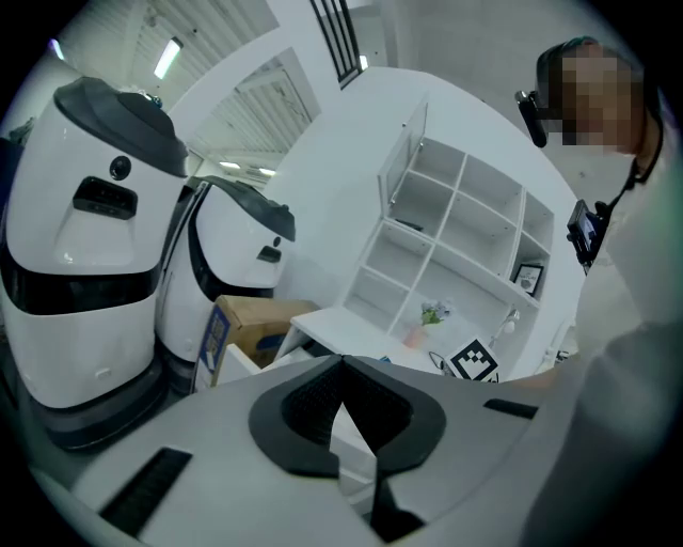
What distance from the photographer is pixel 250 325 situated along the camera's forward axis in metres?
0.42

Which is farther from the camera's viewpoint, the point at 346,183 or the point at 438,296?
the point at 346,183

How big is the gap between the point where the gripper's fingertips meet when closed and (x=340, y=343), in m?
0.34

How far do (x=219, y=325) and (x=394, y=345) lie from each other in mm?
678

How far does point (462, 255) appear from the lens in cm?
63.1

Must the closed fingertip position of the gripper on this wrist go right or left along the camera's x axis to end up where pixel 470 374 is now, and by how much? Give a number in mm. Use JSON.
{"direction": "right", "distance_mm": 169}

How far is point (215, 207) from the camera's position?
0.52 m

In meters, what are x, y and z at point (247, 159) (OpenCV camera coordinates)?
(-2.276, -2.830, 3.112)

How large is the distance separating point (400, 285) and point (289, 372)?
0.67 m

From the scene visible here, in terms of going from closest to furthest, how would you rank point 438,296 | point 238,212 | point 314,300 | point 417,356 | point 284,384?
point 284,384, point 238,212, point 417,356, point 438,296, point 314,300

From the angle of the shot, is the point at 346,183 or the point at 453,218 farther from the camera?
the point at 346,183

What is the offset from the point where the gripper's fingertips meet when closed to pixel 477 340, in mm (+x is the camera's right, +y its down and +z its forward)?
(195, 43, 75)

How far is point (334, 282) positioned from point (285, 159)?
1.27 m

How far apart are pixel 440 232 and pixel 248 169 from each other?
4.69 meters

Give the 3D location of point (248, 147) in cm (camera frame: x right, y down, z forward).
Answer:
(-216.6, -300.0, 289.3)

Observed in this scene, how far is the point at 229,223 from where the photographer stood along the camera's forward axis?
21.15 inches

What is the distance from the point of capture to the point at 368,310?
930 millimetres

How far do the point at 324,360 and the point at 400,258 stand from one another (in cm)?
90.1

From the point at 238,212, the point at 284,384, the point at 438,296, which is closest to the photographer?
the point at 284,384

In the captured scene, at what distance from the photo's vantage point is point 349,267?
3.358 feet

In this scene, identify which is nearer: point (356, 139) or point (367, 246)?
point (367, 246)

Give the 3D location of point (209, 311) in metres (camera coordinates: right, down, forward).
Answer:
(-0.519, 0.144, 0.531)

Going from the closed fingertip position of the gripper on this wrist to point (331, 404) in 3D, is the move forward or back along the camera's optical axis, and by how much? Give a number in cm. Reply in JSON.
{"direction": "back", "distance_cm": 2.2}

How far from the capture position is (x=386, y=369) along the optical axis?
0.282 feet

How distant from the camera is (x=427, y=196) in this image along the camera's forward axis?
826 mm

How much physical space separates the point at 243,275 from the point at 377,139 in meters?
1.43

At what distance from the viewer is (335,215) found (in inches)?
42.89
